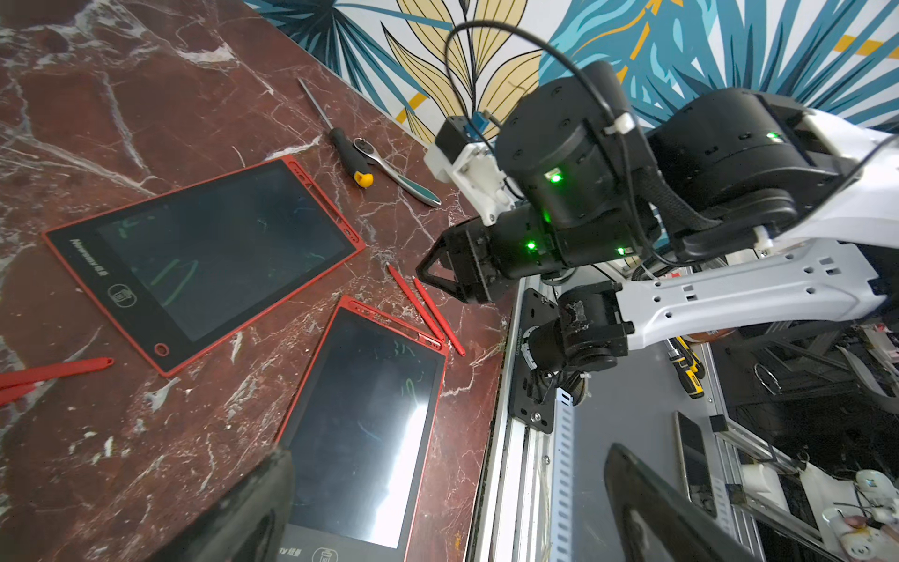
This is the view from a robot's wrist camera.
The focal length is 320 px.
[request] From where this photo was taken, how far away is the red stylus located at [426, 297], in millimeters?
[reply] It's 414 mm away.
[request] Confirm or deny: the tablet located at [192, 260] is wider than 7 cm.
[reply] Yep.
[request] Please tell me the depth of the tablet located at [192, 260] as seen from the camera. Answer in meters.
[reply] The camera is 0.292 m from the tablet located at [192, 260].
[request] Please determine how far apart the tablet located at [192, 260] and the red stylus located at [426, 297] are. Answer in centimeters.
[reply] approx 24.5 cm
